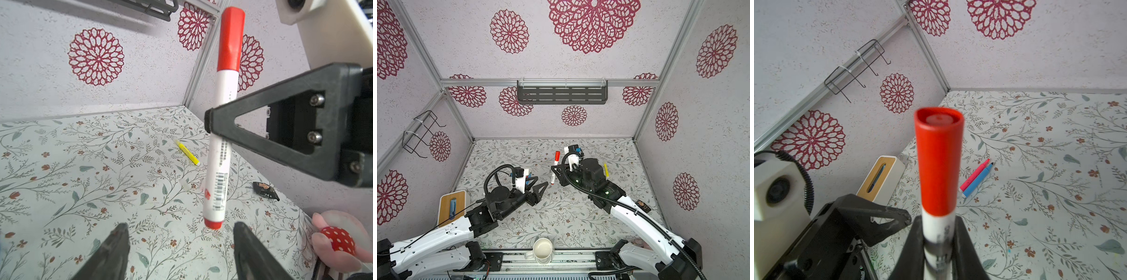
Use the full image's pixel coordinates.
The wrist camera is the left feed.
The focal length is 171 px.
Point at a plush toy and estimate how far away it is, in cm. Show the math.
Position in the image: (337, 239)
Edges: (313, 248), (367, 233)
Size in pixels = √((367 − 313)² + (248 − 233)²) = 56 px
Actual size ≈ 15.5 cm
Distance = focal length × actual size / size in pixels = 171 × 15.5 / 56 = 47.3 cm
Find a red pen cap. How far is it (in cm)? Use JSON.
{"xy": [230, 40], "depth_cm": 11.7}
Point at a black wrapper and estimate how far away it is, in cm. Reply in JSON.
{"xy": [266, 191], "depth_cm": 55.2}
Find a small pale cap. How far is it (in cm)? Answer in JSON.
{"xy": [185, 185], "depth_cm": 48.3}
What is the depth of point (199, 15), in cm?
69.0
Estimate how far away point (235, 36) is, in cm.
11.7
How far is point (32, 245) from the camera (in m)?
0.283
